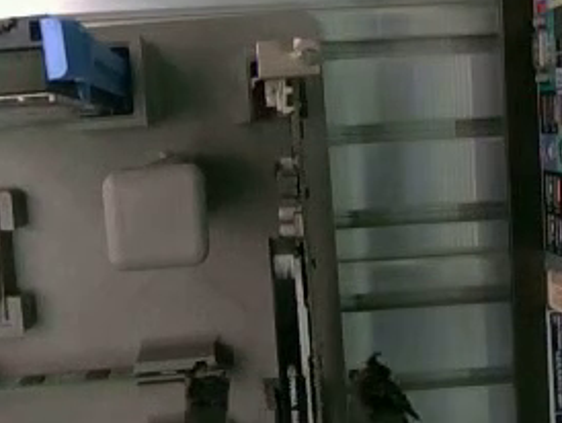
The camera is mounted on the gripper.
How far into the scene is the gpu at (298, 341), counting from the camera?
Somewhere near 30.5 centimetres.
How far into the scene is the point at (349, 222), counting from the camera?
Somewhere near 38.5 centimetres.
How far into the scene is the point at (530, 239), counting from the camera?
Somewhere near 37.3 centimetres.
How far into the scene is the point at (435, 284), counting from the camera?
Somewhere near 39.0 centimetres.
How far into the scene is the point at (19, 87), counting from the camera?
Somewhere near 21.6 centimetres.
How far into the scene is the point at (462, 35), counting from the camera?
Somewhere near 37.8 centimetres.
